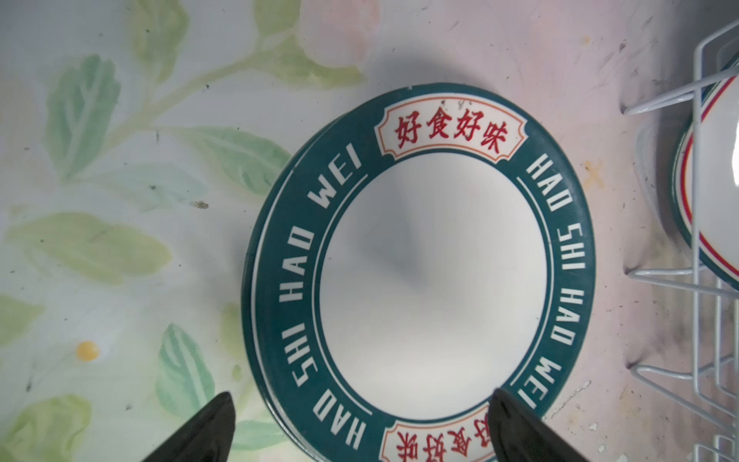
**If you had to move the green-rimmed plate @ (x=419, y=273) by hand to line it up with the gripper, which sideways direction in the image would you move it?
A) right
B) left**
B

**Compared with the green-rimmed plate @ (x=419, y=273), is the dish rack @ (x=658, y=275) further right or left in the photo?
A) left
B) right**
B

